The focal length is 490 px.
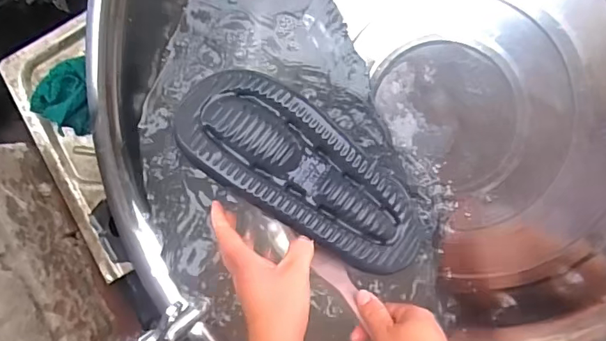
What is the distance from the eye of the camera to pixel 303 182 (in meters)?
0.47

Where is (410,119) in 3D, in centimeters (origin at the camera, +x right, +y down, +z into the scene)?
(10.6, -5.0, 48.4)

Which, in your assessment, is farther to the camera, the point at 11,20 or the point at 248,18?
the point at 11,20

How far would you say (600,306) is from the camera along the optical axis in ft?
1.41

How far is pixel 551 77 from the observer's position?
405 millimetres

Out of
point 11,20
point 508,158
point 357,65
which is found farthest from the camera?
point 11,20

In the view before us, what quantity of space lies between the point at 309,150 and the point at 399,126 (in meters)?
0.09

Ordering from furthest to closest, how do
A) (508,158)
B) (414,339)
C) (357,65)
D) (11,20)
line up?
(11,20) > (357,65) > (508,158) > (414,339)

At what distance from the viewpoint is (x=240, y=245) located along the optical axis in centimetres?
44.3

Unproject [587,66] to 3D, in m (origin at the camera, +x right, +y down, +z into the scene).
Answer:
(0.227, -0.083, 0.390)

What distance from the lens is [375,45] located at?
49.0cm

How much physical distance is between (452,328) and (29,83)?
524 millimetres

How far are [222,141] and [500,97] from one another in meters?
0.25

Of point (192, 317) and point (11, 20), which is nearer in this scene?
point (192, 317)

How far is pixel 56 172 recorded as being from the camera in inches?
21.07

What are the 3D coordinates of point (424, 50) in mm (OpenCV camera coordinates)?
(113, -113, 458)

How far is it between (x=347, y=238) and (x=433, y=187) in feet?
0.32

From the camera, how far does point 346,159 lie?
477 mm

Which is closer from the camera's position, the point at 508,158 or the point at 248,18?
the point at 508,158

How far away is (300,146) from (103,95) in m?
0.21

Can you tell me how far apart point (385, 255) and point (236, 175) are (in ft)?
0.53

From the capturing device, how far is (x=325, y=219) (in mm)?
467

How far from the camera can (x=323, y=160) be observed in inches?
18.78
